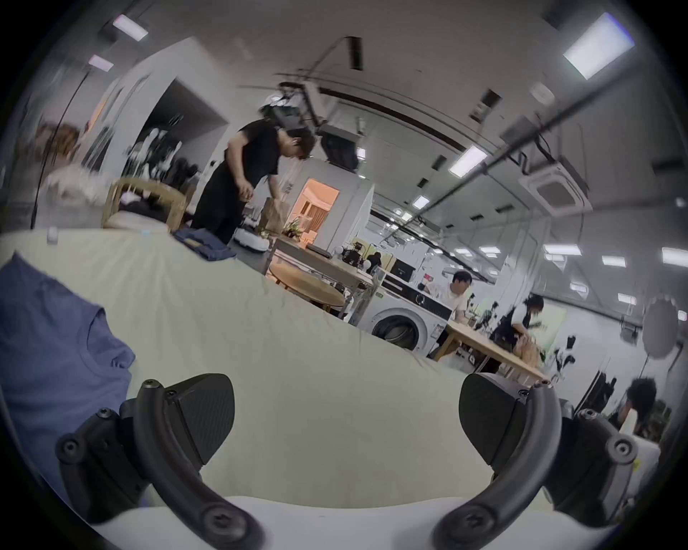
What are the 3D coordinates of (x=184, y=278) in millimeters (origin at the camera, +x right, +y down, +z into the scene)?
(-435, 8, 444)

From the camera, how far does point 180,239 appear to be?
608mm

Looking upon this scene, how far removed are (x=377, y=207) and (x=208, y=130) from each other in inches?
243.38

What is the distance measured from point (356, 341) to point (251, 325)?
0.449 metres

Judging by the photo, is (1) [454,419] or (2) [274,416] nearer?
(2) [274,416]

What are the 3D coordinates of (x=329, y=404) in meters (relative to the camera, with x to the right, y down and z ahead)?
(-0.030, 0.270, 0.372)

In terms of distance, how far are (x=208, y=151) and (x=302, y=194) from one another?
3.396 metres

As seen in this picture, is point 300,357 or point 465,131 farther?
point 465,131

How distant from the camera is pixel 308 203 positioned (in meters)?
6.372

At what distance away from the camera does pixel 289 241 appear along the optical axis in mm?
1468

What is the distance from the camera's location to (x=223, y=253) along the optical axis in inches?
29.71

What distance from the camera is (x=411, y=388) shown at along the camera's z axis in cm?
62.1

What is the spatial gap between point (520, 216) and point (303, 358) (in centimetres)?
807.3

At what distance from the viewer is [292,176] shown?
5639mm

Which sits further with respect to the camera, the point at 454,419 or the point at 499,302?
the point at 499,302

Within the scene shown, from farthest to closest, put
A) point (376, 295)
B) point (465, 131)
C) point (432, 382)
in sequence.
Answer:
point (465, 131) > point (376, 295) > point (432, 382)

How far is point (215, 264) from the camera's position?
654 millimetres

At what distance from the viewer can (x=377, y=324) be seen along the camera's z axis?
1379 mm

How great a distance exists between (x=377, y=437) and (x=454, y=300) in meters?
2.205

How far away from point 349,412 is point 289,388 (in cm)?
14.1

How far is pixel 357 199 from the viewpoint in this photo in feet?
19.727

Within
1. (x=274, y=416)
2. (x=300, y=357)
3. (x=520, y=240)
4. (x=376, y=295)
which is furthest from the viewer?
(x=520, y=240)

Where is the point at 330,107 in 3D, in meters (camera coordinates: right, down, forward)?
(-0.309, -3.697, 3.488)
